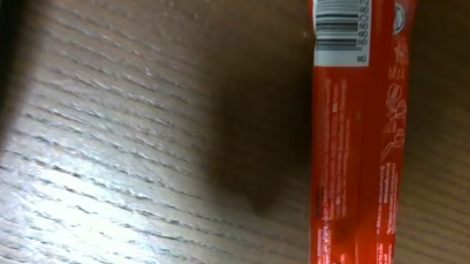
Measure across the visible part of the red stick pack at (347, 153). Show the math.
Physical size ~ 2.7 cm
Opposite edges: (312, 153), (402, 155)
Apparent size = sqrt((402 - 312)**2 + (155 - 153)**2) = 90 px
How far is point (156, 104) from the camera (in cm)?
10.3
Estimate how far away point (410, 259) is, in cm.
13.2
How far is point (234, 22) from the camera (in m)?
0.10
